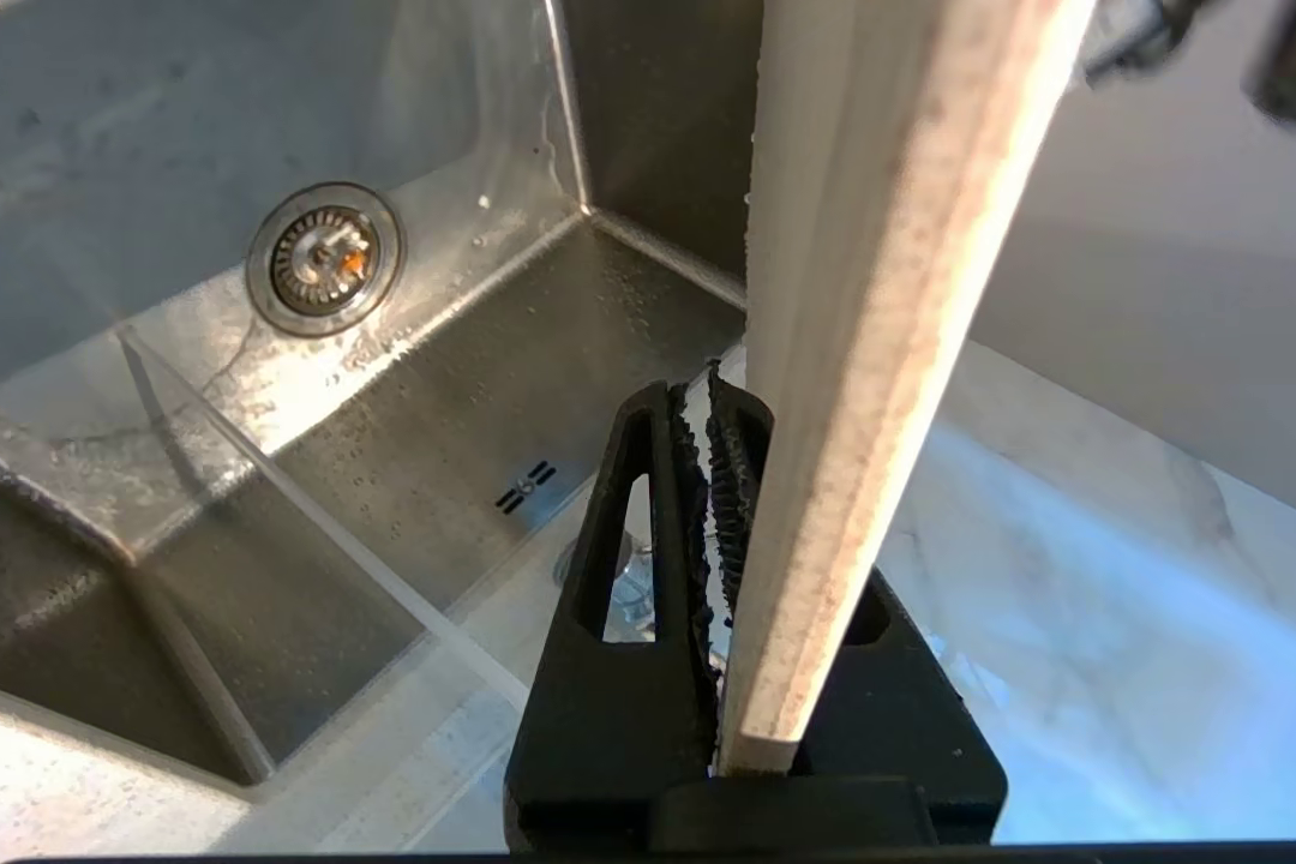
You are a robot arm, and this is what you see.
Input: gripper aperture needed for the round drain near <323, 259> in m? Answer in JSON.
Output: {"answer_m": 0.115}
